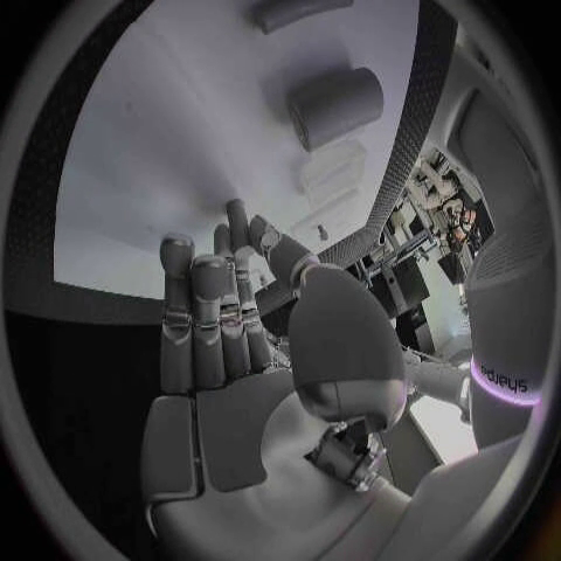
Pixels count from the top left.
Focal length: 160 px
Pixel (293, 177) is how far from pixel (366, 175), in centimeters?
11.3 centimeters
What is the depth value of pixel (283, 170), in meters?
0.129 meters
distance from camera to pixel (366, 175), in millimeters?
173 millimeters
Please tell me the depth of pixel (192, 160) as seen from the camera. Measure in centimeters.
8.9 centimeters
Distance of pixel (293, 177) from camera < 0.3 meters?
Yes
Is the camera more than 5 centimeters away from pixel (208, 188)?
Yes
